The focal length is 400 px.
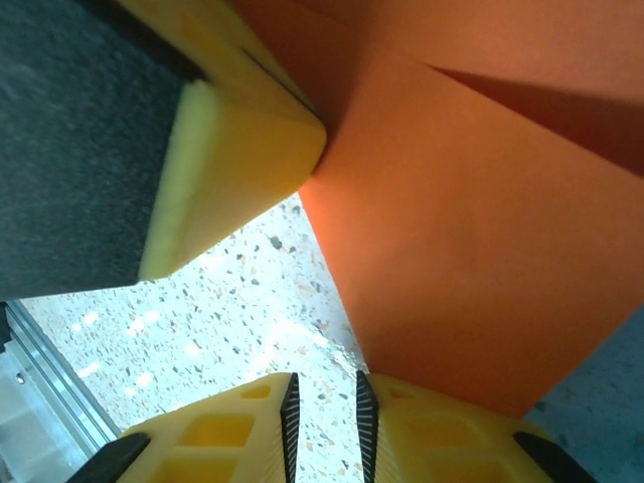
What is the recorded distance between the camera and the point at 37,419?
35.6 centimetres

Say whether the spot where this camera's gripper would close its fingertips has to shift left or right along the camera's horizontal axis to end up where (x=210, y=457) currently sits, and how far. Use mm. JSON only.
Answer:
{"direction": "left", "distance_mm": 18}

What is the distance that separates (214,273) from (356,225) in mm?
58

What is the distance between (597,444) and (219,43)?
91mm

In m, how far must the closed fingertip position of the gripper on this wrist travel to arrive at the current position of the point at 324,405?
0.02

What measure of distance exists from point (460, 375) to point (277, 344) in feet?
0.18

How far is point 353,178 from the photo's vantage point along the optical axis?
7.8cm

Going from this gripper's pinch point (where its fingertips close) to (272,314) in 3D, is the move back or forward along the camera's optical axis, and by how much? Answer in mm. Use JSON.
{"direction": "forward", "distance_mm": 17}

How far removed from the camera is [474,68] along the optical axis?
6.0 cm

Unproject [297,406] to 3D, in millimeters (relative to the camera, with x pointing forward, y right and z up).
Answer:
(93, -6, -38)

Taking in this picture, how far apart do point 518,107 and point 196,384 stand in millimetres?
143

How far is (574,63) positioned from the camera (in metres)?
0.05

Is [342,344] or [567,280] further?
[342,344]

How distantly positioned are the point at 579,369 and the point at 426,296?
2.8 cm

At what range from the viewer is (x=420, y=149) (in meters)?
0.07

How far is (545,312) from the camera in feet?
0.21

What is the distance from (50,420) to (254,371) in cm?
30.7

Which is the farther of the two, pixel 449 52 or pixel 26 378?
pixel 26 378

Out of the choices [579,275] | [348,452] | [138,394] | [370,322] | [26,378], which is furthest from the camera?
[26,378]

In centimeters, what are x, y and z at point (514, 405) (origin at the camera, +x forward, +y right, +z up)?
(7.3, 3.6, -3.0)

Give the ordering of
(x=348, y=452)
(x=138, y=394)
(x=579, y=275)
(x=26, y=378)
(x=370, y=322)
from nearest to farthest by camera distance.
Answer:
(x=579, y=275), (x=370, y=322), (x=348, y=452), (x=138, y=394), (x=26, y=378)

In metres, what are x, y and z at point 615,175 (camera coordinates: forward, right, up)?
(0.054, 0.040, 0.010)

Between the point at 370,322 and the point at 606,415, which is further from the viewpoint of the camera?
the point at 370,322

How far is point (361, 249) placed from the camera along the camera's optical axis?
0.268 feet

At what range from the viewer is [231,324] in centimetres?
12.4

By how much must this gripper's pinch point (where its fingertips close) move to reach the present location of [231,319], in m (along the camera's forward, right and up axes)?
(0.030, -0.030, 0.011)

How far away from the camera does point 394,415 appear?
68 millimetres
